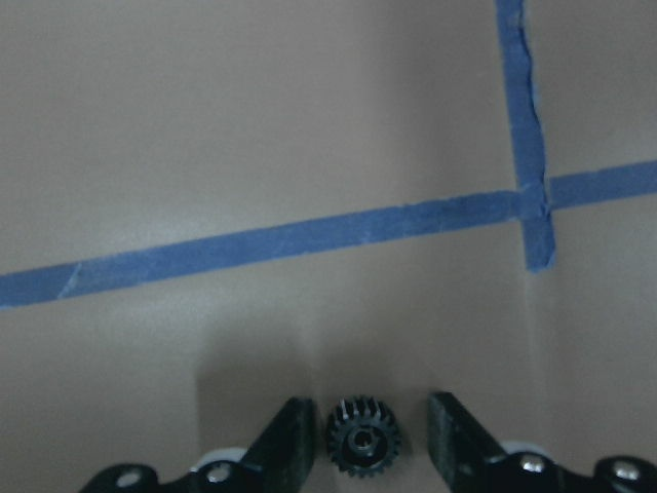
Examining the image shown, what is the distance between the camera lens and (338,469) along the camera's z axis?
0.15 meters

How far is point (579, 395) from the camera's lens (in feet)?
0.50

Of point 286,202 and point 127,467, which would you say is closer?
point 127,467

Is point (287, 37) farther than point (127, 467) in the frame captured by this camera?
Yes

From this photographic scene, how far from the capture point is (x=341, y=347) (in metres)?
0.15

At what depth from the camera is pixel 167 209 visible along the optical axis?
140 mm

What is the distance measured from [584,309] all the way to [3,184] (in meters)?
0.18

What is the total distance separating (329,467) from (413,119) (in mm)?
97

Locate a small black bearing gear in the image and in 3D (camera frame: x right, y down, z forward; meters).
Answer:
(361, 445), at (0.009, 0.060, 0.144)

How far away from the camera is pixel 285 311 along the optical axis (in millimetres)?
144

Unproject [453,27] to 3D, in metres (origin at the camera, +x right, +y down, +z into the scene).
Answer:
(0.036, -0.065, 0.139)

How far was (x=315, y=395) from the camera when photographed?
14.7 cm

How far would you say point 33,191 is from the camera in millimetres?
137

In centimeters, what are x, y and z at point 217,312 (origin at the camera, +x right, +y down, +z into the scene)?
(-3.4, 1.9, 14.3)

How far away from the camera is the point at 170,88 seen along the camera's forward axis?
0.14 metres

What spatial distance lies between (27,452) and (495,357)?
14.7 cm

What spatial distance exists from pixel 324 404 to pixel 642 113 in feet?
0.43

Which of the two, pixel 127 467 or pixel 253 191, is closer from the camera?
pixel 127 467
